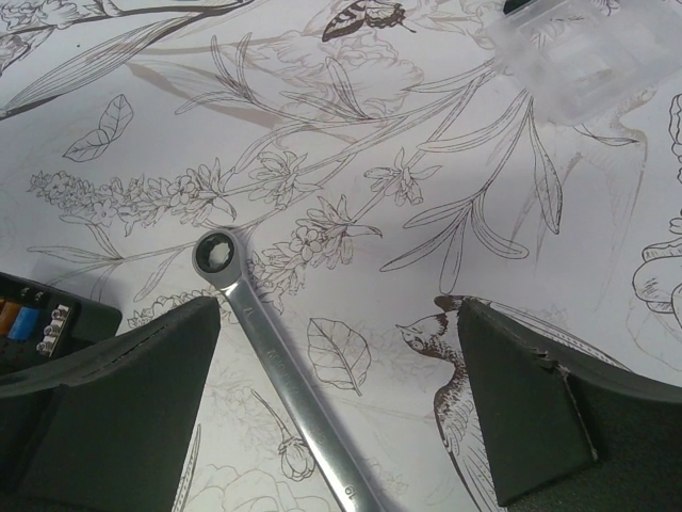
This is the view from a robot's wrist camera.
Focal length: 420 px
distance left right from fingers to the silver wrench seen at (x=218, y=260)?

7.4 cm to the left

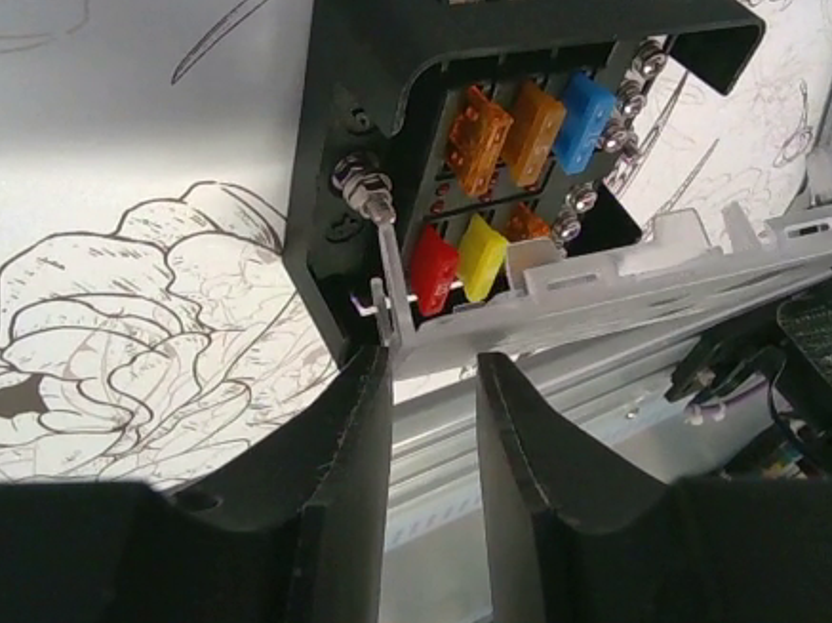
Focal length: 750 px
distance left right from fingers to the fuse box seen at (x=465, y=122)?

1.0 cm to the right

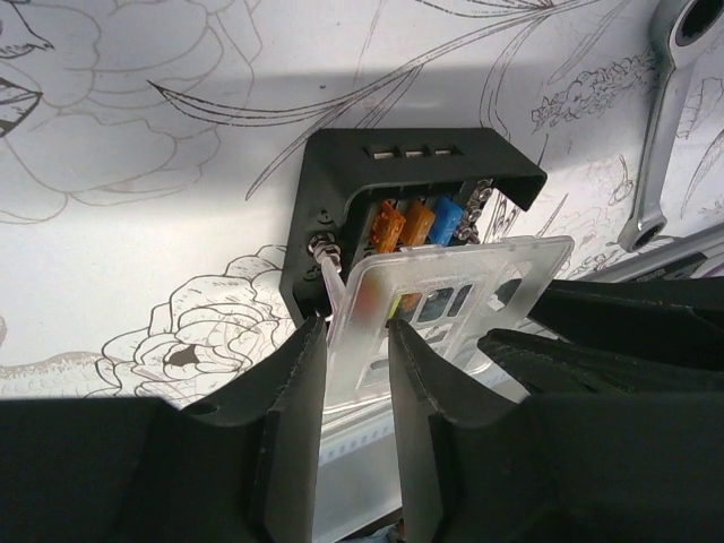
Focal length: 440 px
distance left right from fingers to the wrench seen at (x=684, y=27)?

13.8 cm to the right

